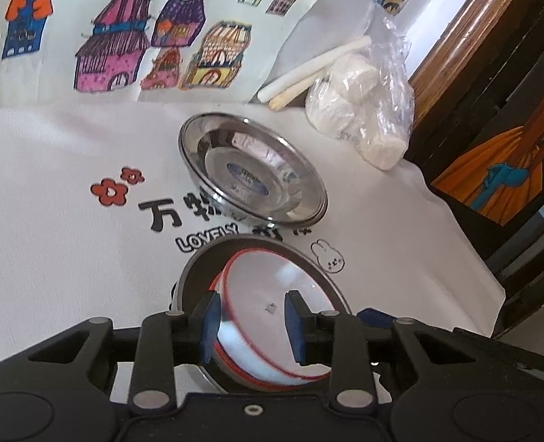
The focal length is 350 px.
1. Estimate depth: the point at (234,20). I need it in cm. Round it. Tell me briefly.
Somewhere near 37 centimeters.
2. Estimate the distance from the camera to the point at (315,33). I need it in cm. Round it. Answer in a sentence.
I'd estimate 48 centimeters.
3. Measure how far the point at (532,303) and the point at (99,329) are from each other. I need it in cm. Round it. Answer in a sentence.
My estimate is 247 centimeters.
